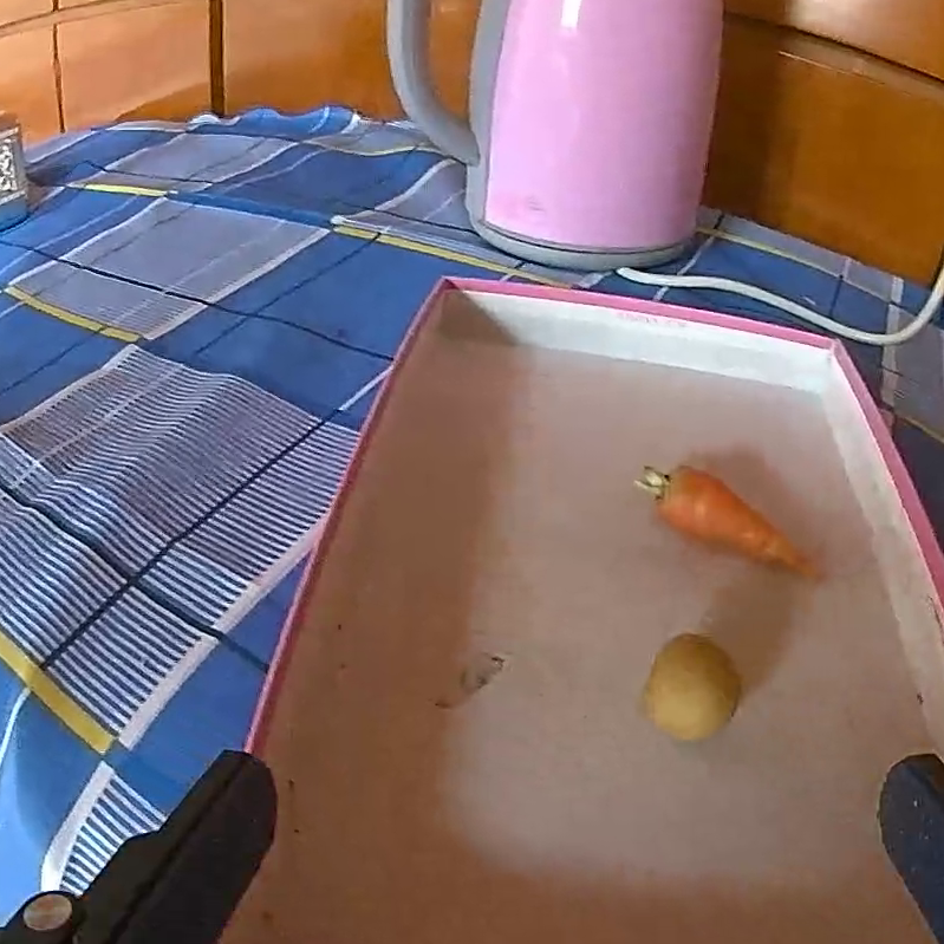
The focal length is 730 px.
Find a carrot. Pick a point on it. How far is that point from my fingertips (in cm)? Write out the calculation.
Where the fingertips would meet: pixel (575, 731), depth ≈ 13.1 cm
Carrot: pixel (690, 500), depth ≈ 23.8 cm
Forward = object depth − fingertip depth = 23.8 − 13.1 = 10.7 cm
Right of the fingertips ≈ 3.8 cm
Down from the fingertips ≈ -4.8 cm
Distance = √(forward² + right² + down²) = √(10.7² + 3.8² + (-4.8)²) = 12.3 cm
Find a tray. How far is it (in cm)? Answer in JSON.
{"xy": [513, 899], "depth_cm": 15.5}
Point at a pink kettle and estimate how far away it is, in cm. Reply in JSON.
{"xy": [598, 20], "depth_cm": 30.1}
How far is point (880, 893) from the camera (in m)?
0.164
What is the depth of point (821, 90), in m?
0.435
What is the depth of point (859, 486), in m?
0.275
